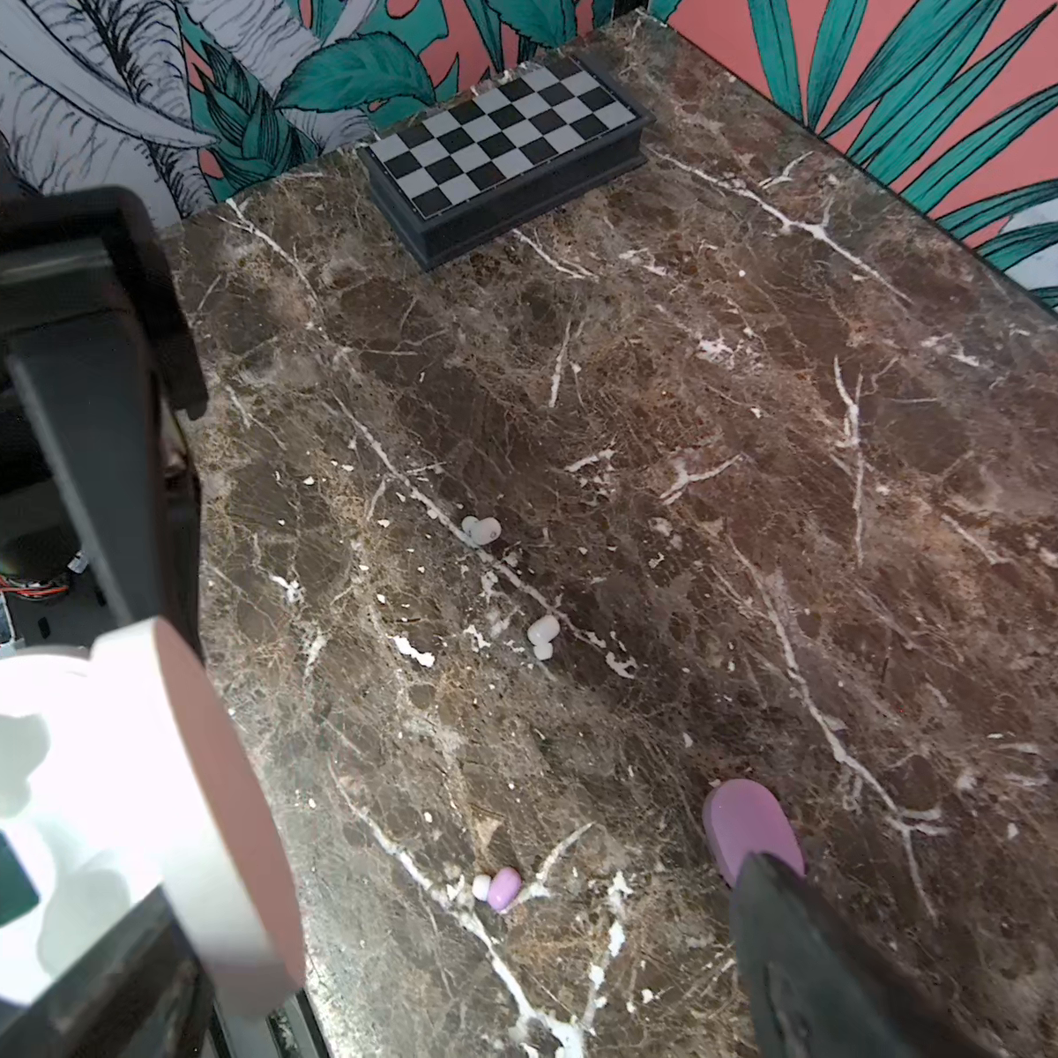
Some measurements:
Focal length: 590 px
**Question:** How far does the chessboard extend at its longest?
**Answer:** 25.2 centimetres

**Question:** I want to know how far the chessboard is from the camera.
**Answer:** 53.0 centimetres

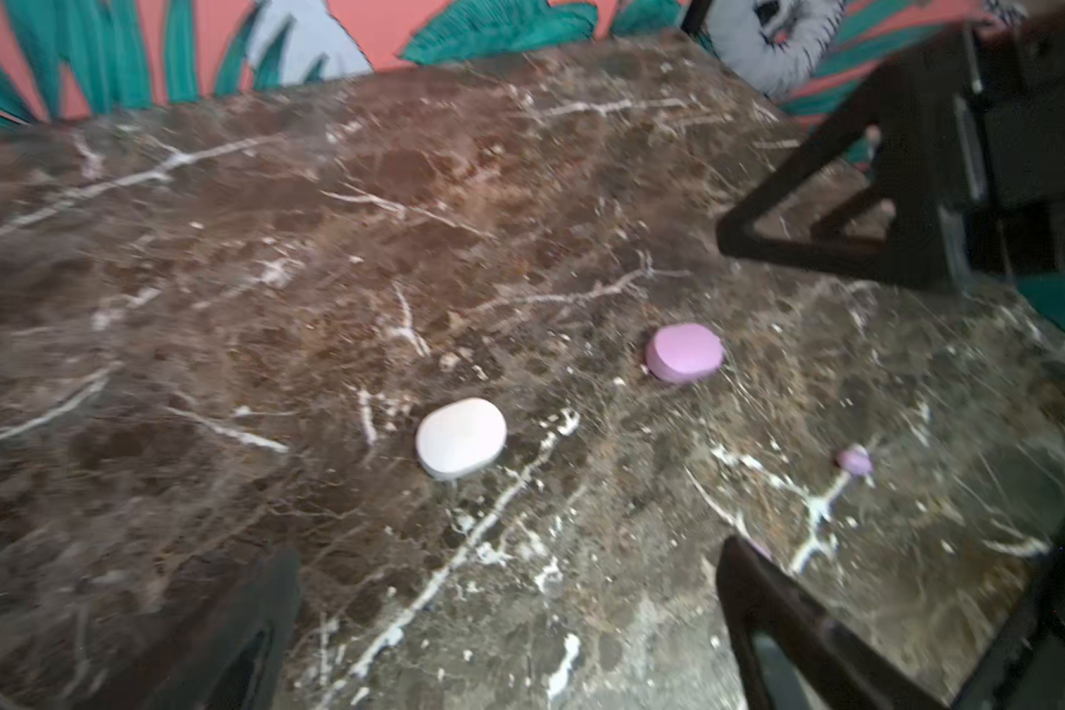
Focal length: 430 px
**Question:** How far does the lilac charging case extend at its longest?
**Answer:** 6.4 centimetres

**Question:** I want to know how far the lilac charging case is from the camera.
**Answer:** 34.1 centimetres

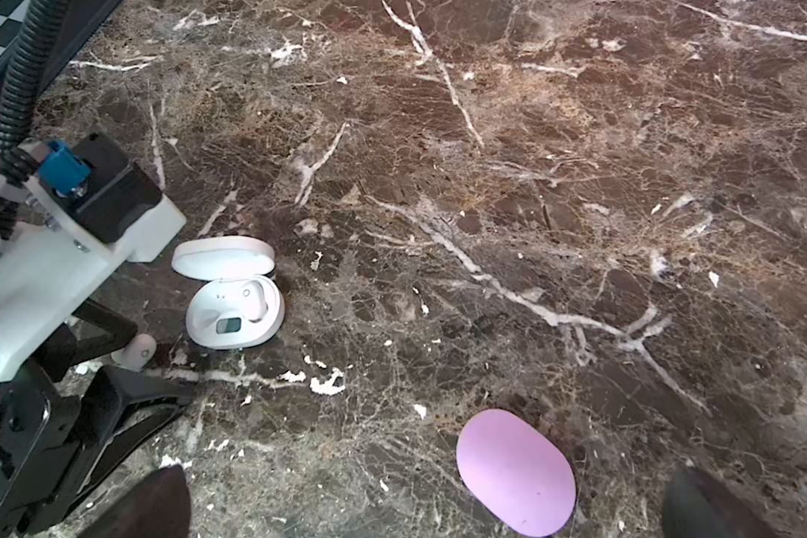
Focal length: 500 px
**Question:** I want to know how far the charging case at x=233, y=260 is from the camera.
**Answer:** 29.9 centimetres

